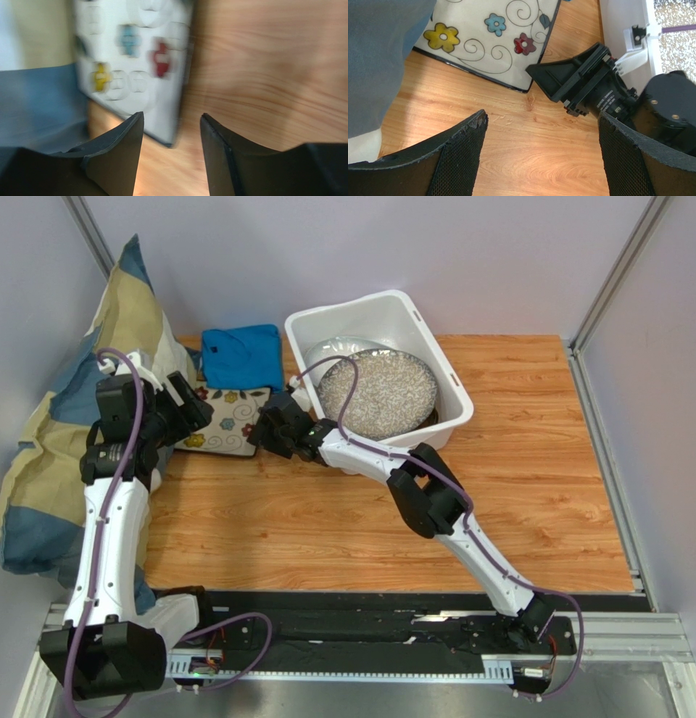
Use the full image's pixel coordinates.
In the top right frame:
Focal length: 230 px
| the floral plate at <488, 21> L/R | Left. |
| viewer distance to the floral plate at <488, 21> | 37.7 cm. |
